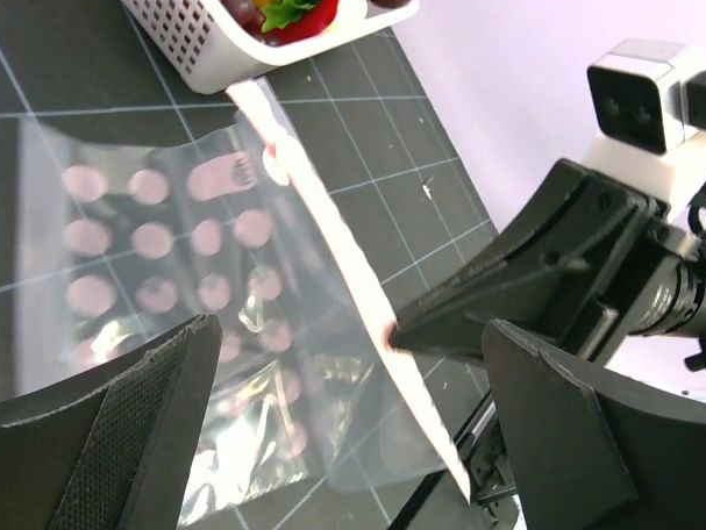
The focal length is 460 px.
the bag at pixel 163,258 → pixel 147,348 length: 22.8 cm.
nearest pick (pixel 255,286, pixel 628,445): Pixel 628,445.
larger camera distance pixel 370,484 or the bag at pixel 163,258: Pixel 370,484.
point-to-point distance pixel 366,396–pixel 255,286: 14.2 cm.
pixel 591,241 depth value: 19.1 cm.
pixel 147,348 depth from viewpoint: 11.7 cm.
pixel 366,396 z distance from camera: 40.9 cm.
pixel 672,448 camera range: 6.0 cm.
